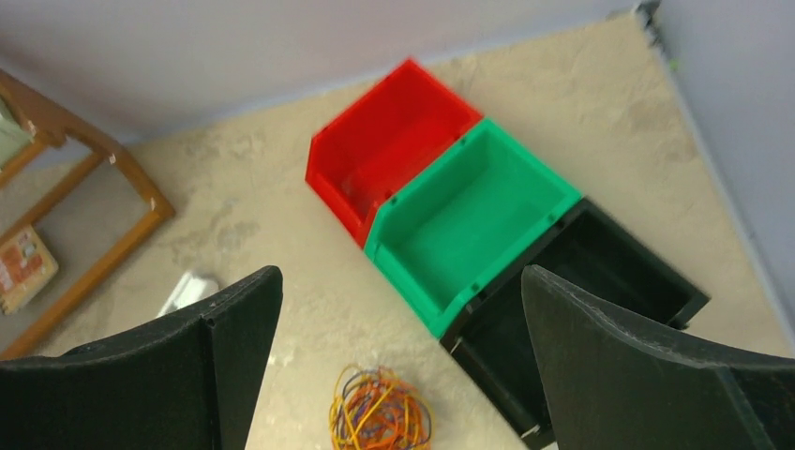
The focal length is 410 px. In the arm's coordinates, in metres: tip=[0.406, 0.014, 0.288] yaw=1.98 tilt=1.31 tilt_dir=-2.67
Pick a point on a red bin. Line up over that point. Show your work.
Red bin: pixel (387, 136)
Where the gripper would land: (467, 349)
Offset right in the picture: about -0.084 m
Offset up in the picture: about 0.257 m
Picture right, in the arm's axes = (cos(yaw), sin(yaw)) = (cos(1.98), sin(1.98)) = (-0.398, 0.917)
Picture up, in the arm's axes = (-sin(yaw), cos(yaw)) = (-0.917, -0.398)
Move = offset right * picture right + offset up * picture up = -0.084 * (-0.398, 0.917) + 0.257 * (-0.917, -0.398) = (-0.202, -0.179) m
Goal = tip + move = (0.406, 0.014) + (-0.202, -0.179) = (0.204, -0.165) m
Length of the move = sqrt((-0.202)^2 + (-0.179)^2) = 0.270 m
Lined up before moving (within 0.02 m)? 0.270 >= 0.02, so no
